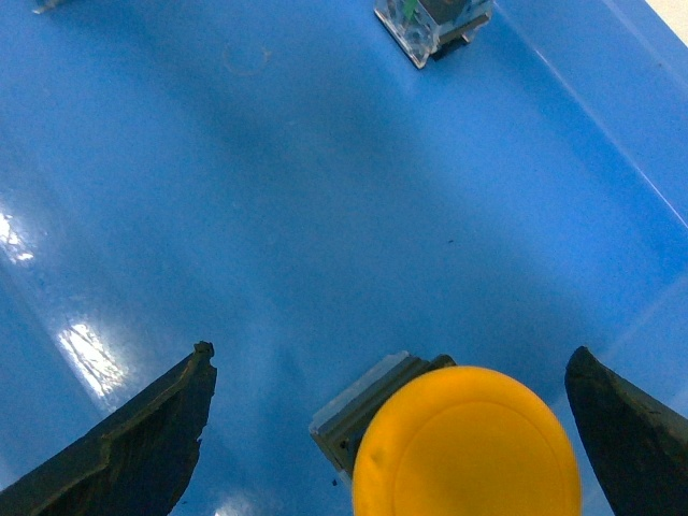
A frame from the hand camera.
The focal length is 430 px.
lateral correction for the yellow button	Right by 1.0 centimetres.
